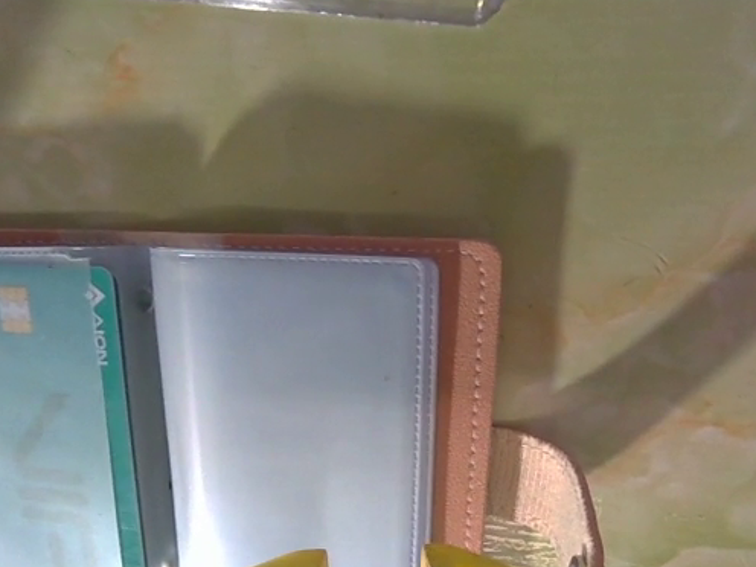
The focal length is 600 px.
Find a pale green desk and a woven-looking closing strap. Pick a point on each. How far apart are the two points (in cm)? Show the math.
Pale green desk: at (695, 282), depth ≈ 11.7 cm
Woven-looking closing strap: at (543, 511), depth ≈ 13.2 cm
Gap in the image plane ≈ 5.6 cm
Depth gap = 13.2 - 11.7 = 1.5 cm
Total distance = √(gap in the image plane² + depth gap²) = √(5.6² + 1.5²) = 5.8 cm
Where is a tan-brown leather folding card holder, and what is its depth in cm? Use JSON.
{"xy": [471, 389], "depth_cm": 12.5}
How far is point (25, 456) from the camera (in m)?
0.145
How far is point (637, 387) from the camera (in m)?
0.124
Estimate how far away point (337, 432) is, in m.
0.125
